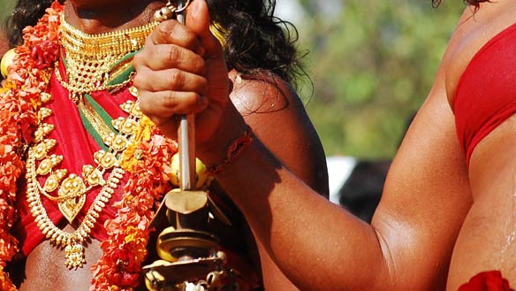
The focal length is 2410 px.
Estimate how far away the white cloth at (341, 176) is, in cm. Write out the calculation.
Edges: (352, 156), (331, 201)
True size ≈ 24.8 cm
Size in the image = √((352 - 331)² + (201 - 156)²) = 50 px
Distance from the camera = focal length × true size / size in the image = 2410 × 24.8 / 50 = 1195.4 cm
